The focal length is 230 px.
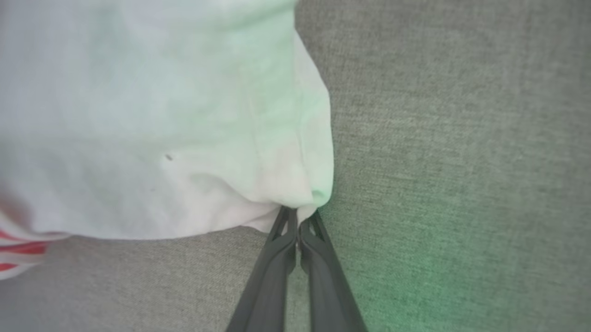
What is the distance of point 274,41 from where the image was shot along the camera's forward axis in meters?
0.082

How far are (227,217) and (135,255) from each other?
62mm

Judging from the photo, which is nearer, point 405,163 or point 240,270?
point 405,163

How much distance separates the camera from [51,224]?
113 mm

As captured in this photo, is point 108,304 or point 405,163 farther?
point 108,304

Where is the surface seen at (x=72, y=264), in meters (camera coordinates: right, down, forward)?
(-0.133, 0.049, 0.130)

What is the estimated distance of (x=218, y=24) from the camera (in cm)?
8.2

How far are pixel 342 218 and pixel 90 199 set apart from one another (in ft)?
0.396

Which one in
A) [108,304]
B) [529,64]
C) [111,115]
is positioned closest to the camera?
[529,64]

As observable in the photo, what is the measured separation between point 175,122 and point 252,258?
66 millimetres

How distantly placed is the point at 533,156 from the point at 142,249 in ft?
0.558

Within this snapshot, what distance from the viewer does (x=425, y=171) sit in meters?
0.082

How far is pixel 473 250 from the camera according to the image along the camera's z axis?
0.082m

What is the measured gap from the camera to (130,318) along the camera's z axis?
126 mm

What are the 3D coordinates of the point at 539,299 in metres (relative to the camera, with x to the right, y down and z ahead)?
(0.090, 0.043, 0.079)

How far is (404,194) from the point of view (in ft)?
0.276

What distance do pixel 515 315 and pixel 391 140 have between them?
82 millimetres

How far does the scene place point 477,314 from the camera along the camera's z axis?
0.084 meters

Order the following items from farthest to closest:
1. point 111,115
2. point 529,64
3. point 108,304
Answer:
point 108,304, point 111,115, point 529,64

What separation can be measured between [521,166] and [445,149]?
0.026 meters

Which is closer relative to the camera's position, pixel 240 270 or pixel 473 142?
pixel 473 142

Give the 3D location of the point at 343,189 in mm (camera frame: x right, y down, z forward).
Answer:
(19, 2, 88)

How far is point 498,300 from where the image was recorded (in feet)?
0.269
